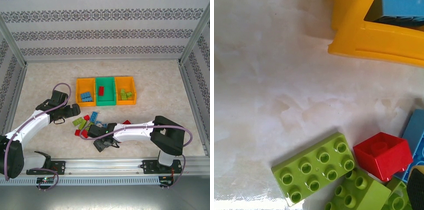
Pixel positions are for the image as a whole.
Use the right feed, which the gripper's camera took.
**Question:** What's the minimum gripper opening that fits around the flat green brick at (313, 168)? Use cm. No need to be exact. Don't use digits.
**Answer:** Three centimetres

**Question:** Tell me the width of the small red brick at (382, 155) in the real world. Use cm. No need to be exact. Don't use digits.
**Answer:** Four centimetres

**Question:** How long is the flat green brick at (313, 168), measured along its longest visible side? Use cm. No need to be exact. Don't use digits.
**Answer:** Six centimetres

